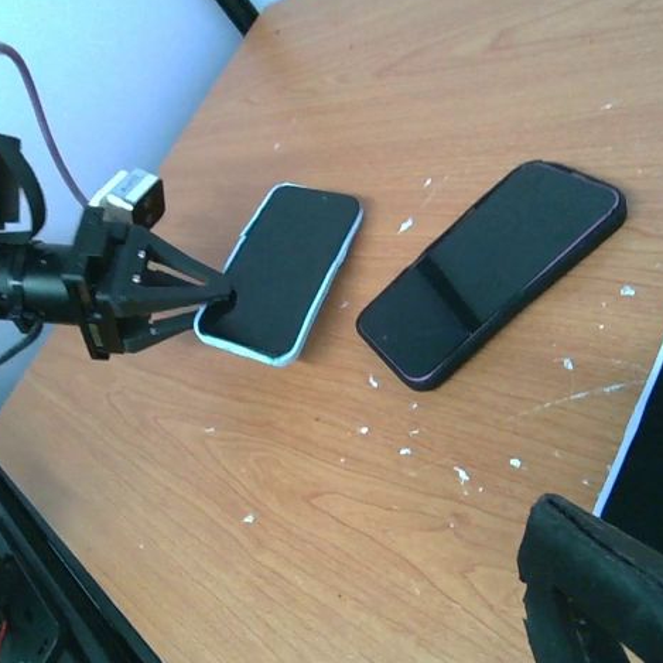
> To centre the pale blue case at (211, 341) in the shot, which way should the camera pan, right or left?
Left
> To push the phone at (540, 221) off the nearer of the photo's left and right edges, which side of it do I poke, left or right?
Left
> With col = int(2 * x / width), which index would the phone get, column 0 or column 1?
Column 1
